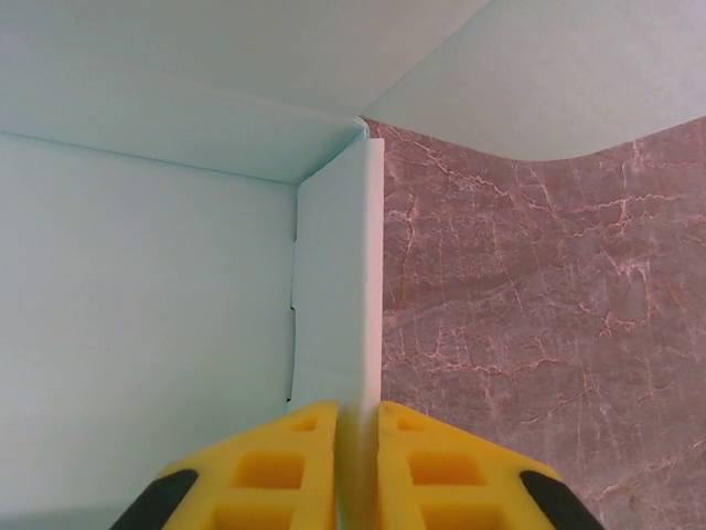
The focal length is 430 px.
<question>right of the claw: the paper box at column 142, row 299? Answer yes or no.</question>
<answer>no</answer>
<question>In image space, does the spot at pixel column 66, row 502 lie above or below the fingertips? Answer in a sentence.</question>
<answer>In the shot, the spot at pixel column 66, row 502 is below the fingertips.</answer>
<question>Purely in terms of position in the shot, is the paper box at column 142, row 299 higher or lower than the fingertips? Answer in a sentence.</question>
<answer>The paper box at column 142, row 299 is higher in the shot.</answer>
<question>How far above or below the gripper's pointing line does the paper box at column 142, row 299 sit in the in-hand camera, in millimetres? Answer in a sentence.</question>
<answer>Aligning the fingers with the paper box at column 142, row 299, as seen in the wrist camera, takes a vertical move of 17 mm up.</answer>
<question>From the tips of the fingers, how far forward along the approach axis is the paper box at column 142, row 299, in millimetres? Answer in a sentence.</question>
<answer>The gripper's remaining advance to be level with the paper box at column 142, row 299 is 23 mm.</answer>
